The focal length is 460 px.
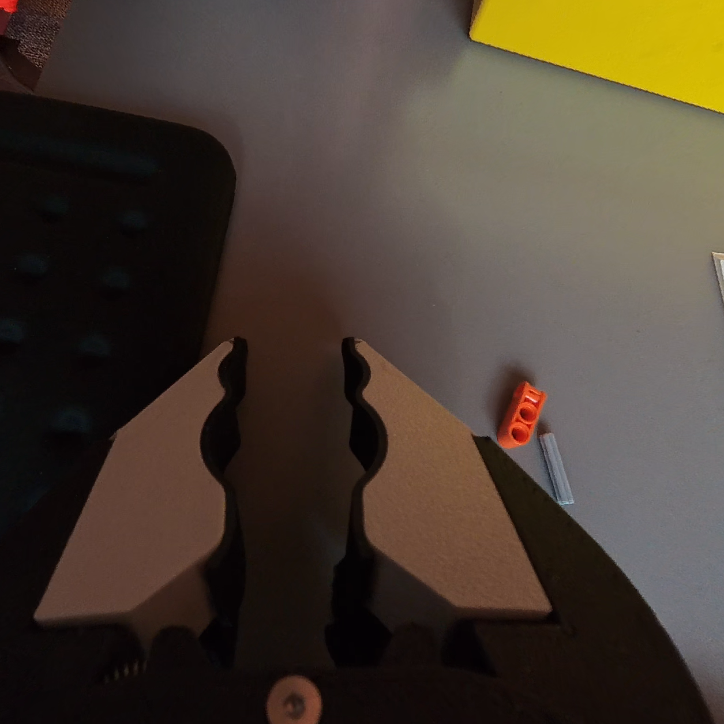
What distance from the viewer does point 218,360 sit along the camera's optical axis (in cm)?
11.5

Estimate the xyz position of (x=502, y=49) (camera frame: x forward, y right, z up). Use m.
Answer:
(0.236, 0.061, 0.144)

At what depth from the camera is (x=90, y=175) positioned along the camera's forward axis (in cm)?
14.1

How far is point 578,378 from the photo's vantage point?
0.596 ft

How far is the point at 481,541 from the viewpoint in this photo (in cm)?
7.5

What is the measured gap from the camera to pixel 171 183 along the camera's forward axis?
0.147 meters

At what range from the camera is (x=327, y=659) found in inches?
4.99

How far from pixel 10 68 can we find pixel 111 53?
1.147 m

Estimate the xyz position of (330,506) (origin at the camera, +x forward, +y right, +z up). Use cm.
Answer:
(14.2, -1.2, -4.6)

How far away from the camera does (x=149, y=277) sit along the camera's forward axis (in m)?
0.133

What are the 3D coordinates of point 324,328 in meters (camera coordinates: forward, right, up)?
(0.163, -0.015, 0.011)

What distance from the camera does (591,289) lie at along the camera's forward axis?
0.649 ft

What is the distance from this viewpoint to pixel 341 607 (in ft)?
0.432
